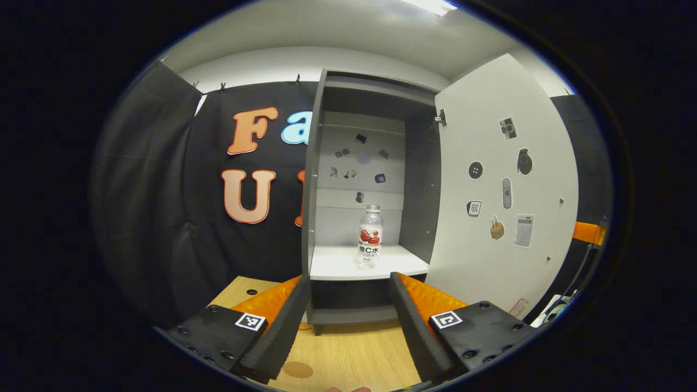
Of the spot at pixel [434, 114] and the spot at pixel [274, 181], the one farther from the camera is the spot at pixel [274, 181].
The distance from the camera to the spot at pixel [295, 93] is 0.876 meters.
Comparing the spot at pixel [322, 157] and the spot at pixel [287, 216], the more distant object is the spot at pixel [287, 216].
